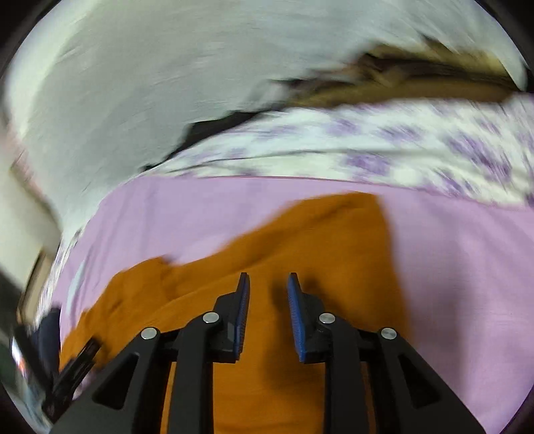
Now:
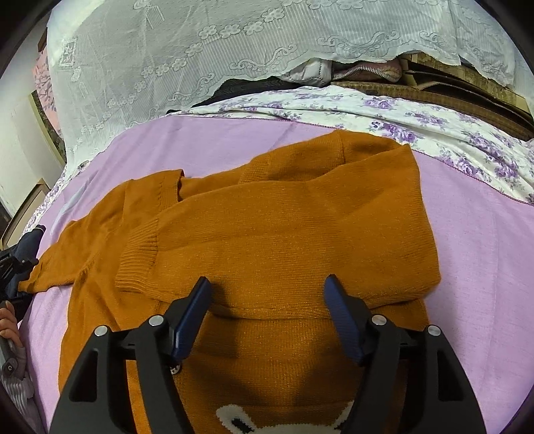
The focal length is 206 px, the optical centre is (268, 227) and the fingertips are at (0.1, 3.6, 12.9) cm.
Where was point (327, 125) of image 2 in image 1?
[294, 174]
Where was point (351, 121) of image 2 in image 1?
[318, 163]
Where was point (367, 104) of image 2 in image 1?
[332, 133]
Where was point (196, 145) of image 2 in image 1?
[175, 214]
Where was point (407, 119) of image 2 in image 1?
[377, 143]
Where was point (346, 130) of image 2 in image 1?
[314, 178]
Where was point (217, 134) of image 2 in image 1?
[191, 200]
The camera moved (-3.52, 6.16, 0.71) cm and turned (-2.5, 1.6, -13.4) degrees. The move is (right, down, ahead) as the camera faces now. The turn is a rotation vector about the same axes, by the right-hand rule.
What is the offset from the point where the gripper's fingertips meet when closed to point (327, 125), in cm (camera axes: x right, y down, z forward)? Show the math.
In image 1: (294, 174)
Lens distortion: too large to triangulate
Depth by eye ≈ 22.2 cm
Right of the camera ≈ 7.2 cm
Down from the camera ≈ -12.5 cm
Offset = (right, down, depth) - fingertips = (7.2, -12.5, 22.2) - (0.1, 3.6, 12.9) = (7.1, -16.1, 9.3) cm
Would closing now pinch that exact spot? no
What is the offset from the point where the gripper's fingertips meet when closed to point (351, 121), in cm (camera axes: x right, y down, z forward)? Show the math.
In image 1: (318, 163)
Lens distortion: too large to triangulate
Depth by eye ≈ 21.6 cm
Right of the camera ≈ 10.3 cm
Down from the camera ≈ -13.1 cm
Offset = (right, down, depth) - fingertips = (10.3, -13.1, 21.6) - (0.1, 3.6, 12.9) = (10.2, -16.7, 8.7) cm
Would closing now pinch that exact spot? no
